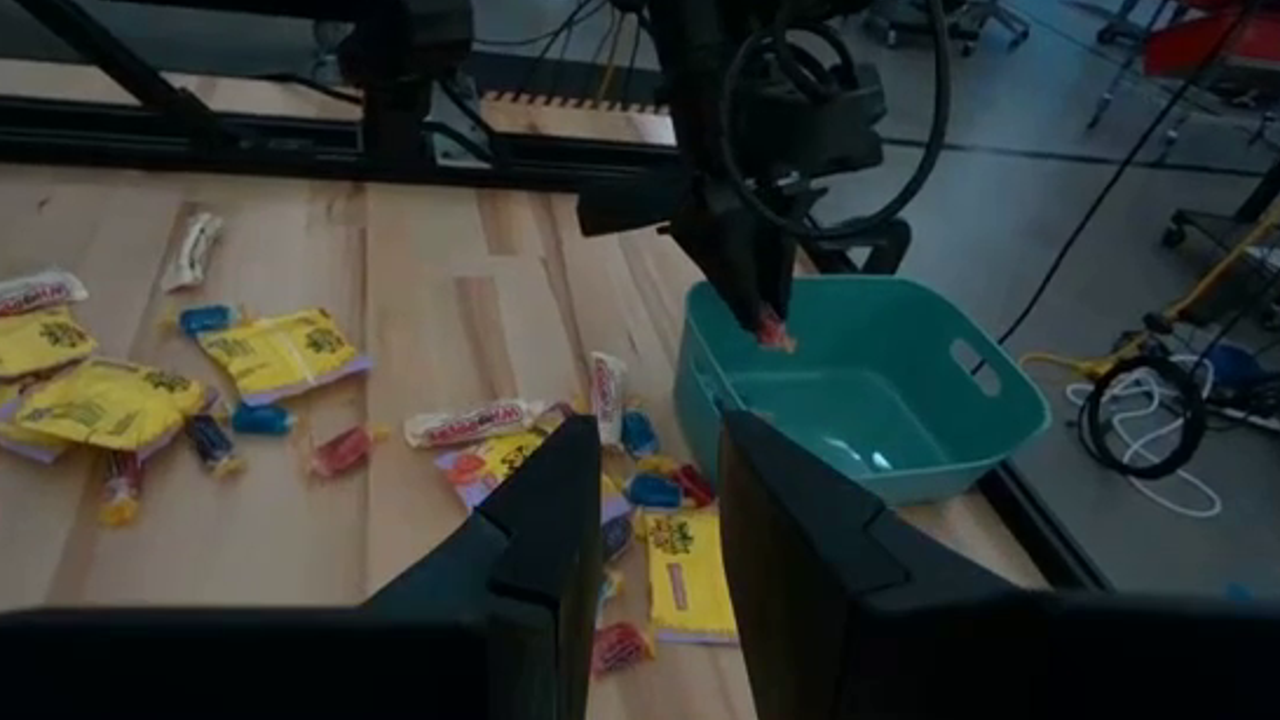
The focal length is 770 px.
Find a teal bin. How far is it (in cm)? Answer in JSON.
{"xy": [875, 399], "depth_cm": 54.3}
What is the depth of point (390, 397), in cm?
46.3
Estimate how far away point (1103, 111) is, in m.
3.957
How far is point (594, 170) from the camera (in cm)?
70.6
